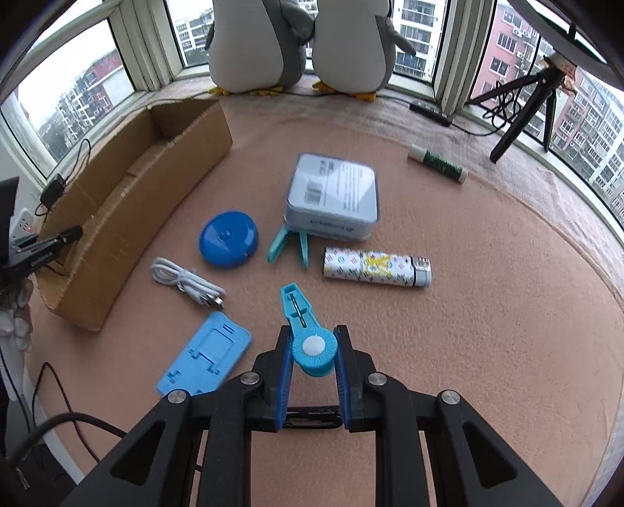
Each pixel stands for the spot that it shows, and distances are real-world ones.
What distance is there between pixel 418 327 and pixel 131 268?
25.4cm

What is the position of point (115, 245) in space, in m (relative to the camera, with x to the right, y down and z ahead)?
(-0.167, -0.022, 0.151)

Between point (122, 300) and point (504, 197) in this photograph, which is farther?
point (504, 197)

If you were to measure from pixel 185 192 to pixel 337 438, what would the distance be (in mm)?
253

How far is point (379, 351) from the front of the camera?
6.13 inches

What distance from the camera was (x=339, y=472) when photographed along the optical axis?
120mm

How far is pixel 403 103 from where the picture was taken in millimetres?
299

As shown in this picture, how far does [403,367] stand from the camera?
0.492 ft

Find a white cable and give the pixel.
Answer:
(187, 283)

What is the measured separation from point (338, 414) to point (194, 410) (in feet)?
0.321

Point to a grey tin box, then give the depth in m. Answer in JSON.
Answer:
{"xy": [333, 199], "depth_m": 0.170}

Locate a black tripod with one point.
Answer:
(526,113)

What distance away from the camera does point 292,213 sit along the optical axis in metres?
0.166

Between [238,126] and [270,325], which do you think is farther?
[238,126]

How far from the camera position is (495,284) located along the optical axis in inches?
6.73

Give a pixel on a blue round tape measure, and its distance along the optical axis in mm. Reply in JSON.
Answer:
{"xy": [228, 239], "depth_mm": 181}

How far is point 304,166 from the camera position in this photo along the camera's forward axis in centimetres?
18.3

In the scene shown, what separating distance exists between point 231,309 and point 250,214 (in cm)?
8.7

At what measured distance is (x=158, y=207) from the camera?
0.184 meters

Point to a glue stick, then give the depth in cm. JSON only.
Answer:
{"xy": [436, 162], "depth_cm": 21.7}

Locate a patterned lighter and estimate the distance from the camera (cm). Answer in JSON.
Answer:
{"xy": [376, 267], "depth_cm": 17.0}

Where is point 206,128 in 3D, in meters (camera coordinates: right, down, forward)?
(-0.105, -0.140, 0.189)

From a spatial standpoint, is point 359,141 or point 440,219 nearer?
point 440,219
